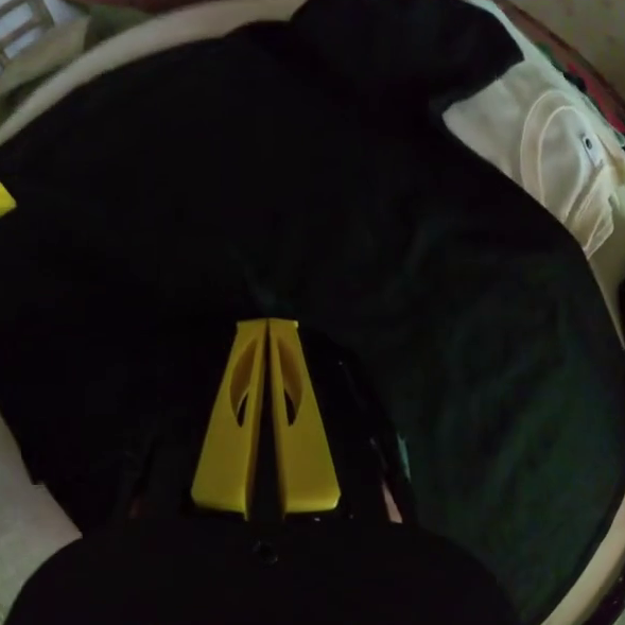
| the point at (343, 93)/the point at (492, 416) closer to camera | the point at (492, 416) |
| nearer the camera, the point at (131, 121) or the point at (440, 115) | the point at (131, 121) |
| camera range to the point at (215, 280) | 21.0 centimeters |
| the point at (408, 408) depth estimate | 20.4 centimeters |
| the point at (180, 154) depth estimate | 22.6 centimeters |
